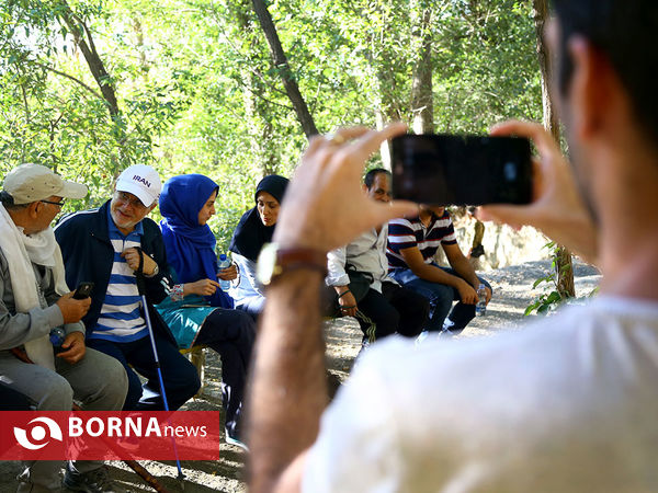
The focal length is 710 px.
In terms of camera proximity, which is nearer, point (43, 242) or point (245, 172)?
point (43, 242)

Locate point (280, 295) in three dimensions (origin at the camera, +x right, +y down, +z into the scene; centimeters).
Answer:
(-6, 6, 89)

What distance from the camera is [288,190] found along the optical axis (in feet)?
3.07

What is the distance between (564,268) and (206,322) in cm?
246

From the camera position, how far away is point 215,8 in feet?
41.9

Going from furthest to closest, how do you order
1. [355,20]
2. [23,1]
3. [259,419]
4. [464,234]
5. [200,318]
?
[464,234]
[355,20]
[23,1]
[200,318]
[259,419]

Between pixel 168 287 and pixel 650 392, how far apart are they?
159 inches

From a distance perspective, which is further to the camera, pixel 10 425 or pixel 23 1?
pixel 23 1

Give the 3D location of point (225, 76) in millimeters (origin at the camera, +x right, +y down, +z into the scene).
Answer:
(-1706, -2807, 11758)

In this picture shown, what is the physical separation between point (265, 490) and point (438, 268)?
5.20 meters

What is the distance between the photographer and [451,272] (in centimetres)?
612

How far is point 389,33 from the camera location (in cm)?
1027

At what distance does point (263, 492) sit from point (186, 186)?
4.39 metres

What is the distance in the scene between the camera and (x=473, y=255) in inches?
480

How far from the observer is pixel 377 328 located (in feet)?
17.7

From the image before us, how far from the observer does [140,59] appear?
1434 centimetres

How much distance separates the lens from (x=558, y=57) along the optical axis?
2.54 feet

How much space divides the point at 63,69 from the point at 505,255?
8942mm

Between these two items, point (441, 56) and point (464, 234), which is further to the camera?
point (464, 234)

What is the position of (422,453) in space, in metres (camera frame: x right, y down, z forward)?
(0.09, 0.19, 0.66)

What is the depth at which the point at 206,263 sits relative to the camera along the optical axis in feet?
16.6

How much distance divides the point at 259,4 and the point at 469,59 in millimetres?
4870

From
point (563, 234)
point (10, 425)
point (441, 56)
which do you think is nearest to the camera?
point (563, 234)
